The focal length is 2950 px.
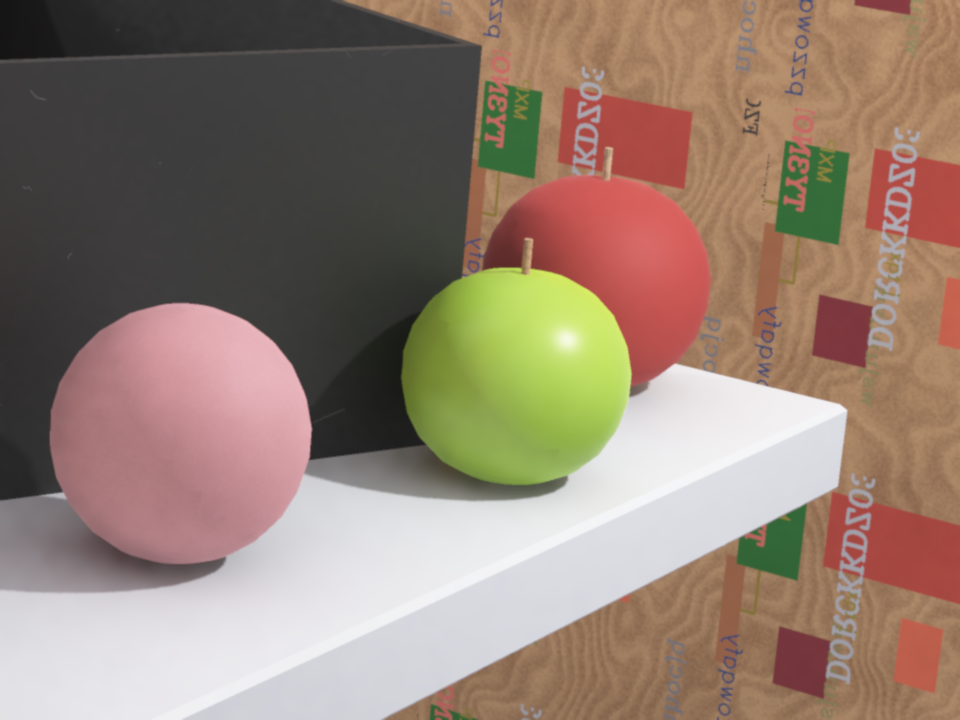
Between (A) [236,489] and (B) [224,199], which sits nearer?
(A) [236,489]

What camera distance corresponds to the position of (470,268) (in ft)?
4.74

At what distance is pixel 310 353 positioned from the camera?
0.84 m

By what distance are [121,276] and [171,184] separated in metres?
0.03

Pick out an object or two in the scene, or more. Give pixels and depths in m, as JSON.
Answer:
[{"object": "ball", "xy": [180, 434], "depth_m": 0.723}]

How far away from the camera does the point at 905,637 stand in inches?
53.35

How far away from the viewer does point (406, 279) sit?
855 millimetres

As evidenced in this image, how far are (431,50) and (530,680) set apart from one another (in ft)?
2.24

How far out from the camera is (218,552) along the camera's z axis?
2.444 ft

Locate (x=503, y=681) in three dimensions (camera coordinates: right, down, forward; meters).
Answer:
(0.012, 0.162, 1.482)

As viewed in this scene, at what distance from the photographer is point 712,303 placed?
1377 millimetres

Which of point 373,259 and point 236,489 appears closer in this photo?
point 236,489

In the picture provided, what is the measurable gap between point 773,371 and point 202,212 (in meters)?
0.60

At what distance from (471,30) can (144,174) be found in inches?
25.24

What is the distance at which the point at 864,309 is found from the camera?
1.33m

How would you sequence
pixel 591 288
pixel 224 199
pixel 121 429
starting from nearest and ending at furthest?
pixel 121 429 < pixel 224 199 < pixel 591 288

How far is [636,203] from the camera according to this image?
922 millimetres

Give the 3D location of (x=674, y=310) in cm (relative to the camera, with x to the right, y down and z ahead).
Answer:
(6.1, -1.5, 91.9)
